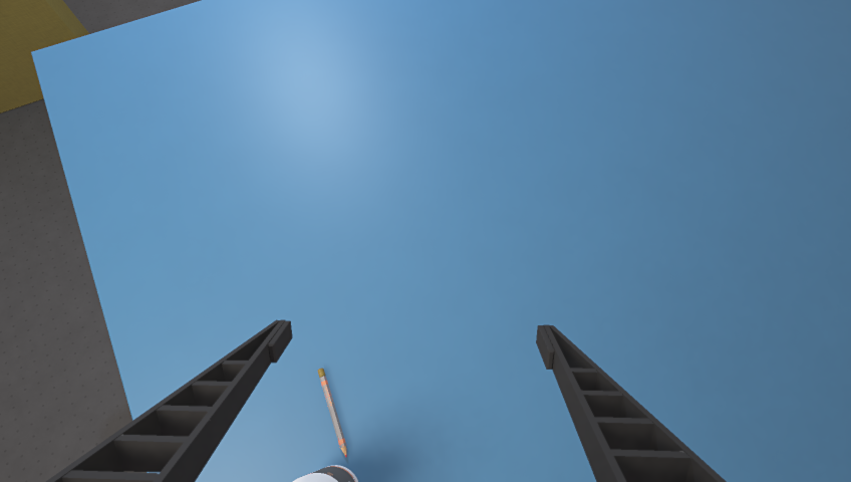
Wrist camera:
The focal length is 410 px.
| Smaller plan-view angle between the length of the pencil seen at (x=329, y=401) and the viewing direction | 27° |
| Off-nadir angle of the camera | 25° |
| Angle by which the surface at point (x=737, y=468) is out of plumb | 90° |
